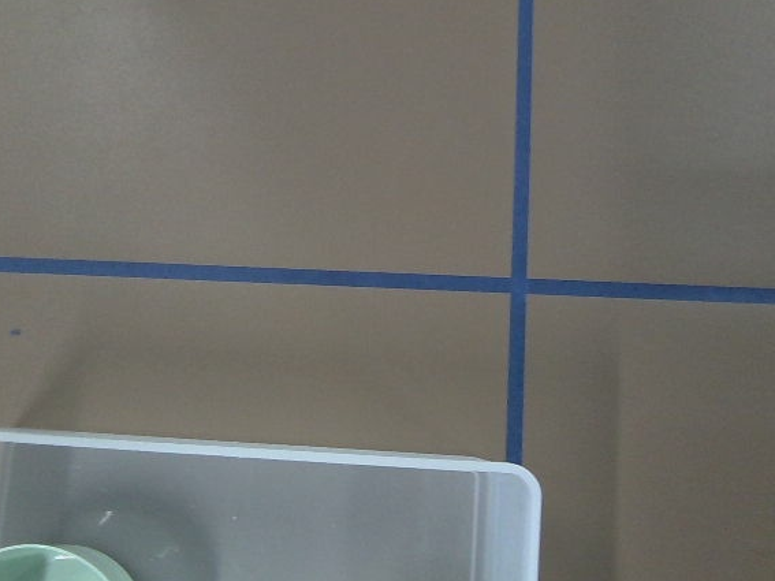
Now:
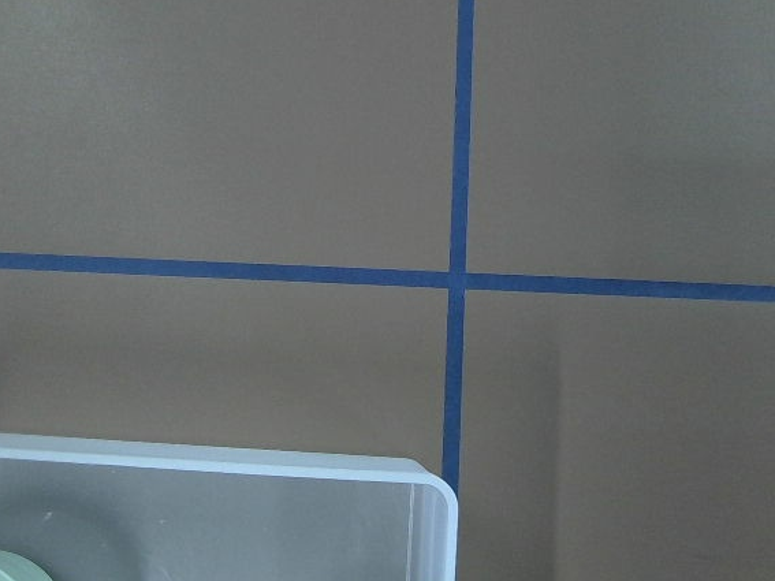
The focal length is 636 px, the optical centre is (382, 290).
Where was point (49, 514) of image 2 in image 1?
[126, 510]
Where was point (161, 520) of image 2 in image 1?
[234, 516]
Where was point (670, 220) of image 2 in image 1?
[722, 229]
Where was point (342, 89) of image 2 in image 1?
[406, 106]
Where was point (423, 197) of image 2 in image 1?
[484, 207]
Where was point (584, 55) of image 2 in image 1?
[636, 73]
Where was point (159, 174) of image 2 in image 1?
[232, 185]
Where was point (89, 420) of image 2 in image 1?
[165, 419]
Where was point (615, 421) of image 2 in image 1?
[674, 422]
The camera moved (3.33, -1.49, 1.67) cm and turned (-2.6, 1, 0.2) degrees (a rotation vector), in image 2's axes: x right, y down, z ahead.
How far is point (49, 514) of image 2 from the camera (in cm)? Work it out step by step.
Same point in image 1: (126, 510)
Lens distortion: small
Corrected for the turn = (126, 510) rotated by (2.6, -1, -0.2) degrees = (118, 481)
Disparity in x = 118 - 49 = 69 px
Pixels from centre = 118 - 382 = -264 px
Depth = (focal length * move right - pixels from centre * move ahead) / disparity = (636 * 3.33 - (-264) * 1.67) / 69 = (2117.88 - (-440.88)) / 69 = 2558.76 / 69 = 37.1 cm
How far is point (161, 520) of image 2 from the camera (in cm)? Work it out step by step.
Same point in image 1: (234, 516)
Lens distortion: small
Corrected for the turn = (234, 516) rotated by (2.6, -1, -0.2) degrees = (225, 485)
Disparity in x = 225 - 161 = 64 px
Pixels from centre = 225 - 382 = -157 px
Depth = (focal length * move right - pixels from centre * move ahead) / disparity = (636 * 3.33 - (-157) * 1.67) / 64 = (2117.88 - (-262.19)) / 64 = 2380.07 / 64 = 37.2 cm
